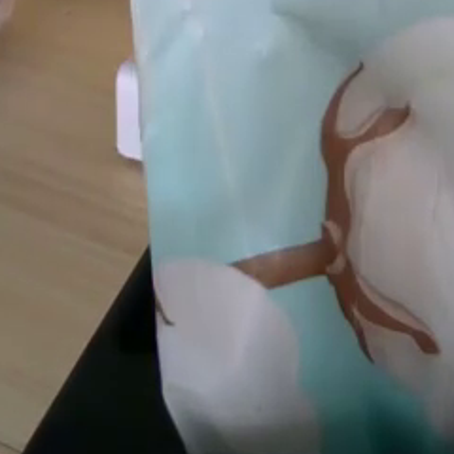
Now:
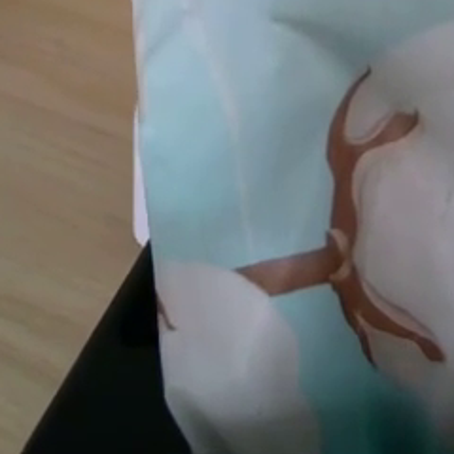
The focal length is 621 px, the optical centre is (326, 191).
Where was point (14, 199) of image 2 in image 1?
[59, 131]
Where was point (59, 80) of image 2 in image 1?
[85, 81]
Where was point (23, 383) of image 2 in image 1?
[63, 199]
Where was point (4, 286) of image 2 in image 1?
[54, 165]
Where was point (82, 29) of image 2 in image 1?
[99, 58]
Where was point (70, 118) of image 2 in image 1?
[91, 98]
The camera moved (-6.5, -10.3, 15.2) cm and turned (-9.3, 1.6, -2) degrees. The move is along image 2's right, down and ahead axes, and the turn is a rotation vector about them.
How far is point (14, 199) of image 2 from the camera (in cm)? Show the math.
In image 1: (59, 131)
Lens distortion: small
With the camera's turn undone = (59, 131) rotated by (9.3, -1.6, 2) degrees = (34, 15)
Disparity in y = 15 - 199 = -184 px
Pixels from centre = 15 - 191 = -176 px
Depth = (focal length * move down - pixels from centre * move ahead) / disparity = (621 * (-10.3) - (-176) * 15.2) / (-184) = (-6396.3 - (-2675.2)) / (-184) = -3721.1 / (-184) = 20.2 cm
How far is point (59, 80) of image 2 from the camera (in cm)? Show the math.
In image 1: (85, 81)
Lens distortion: small
With the camera's turn undone = (85, 81) rotated by (9.3, -1.6, 2) degrees = (59, -38)
Disparity in y = -38 - 80 = -118 px
Pixels from centre = -38 - 191 = -229 px
Depth = (focal length * move down - pixels from centre * move ahead) / disparity = (621 * (-10.3) - (-229) * 15.2) / (-118) = (-6396.3 - (-3480.8)) / (-118) = -2915.5 / (-118) = 24.7 cm
